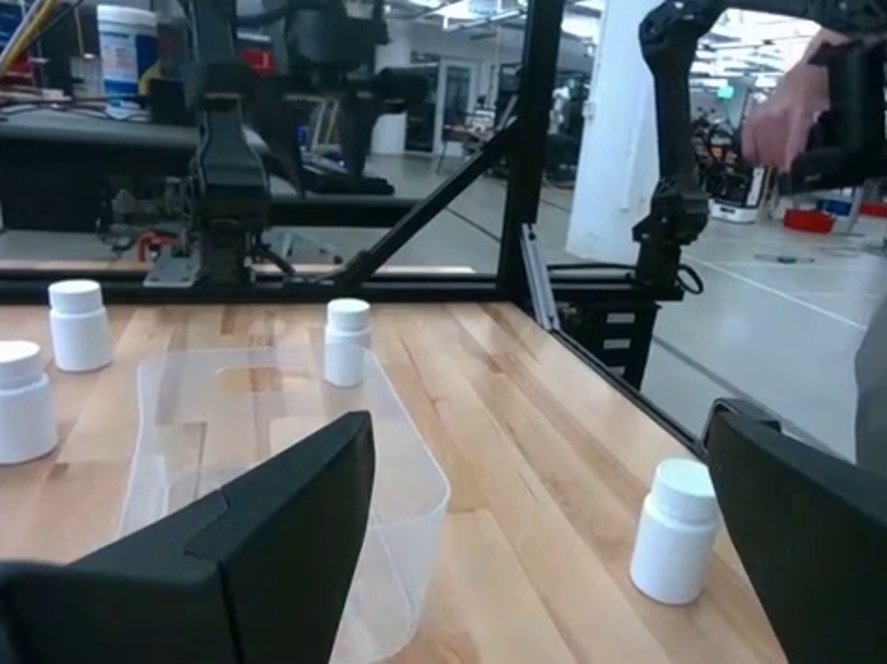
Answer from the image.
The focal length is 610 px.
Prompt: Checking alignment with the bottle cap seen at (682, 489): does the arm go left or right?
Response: right

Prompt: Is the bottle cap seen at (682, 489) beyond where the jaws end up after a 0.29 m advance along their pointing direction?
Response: no

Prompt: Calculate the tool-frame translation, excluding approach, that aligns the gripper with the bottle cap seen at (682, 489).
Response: right: 0.079 m; down: 0.108 m

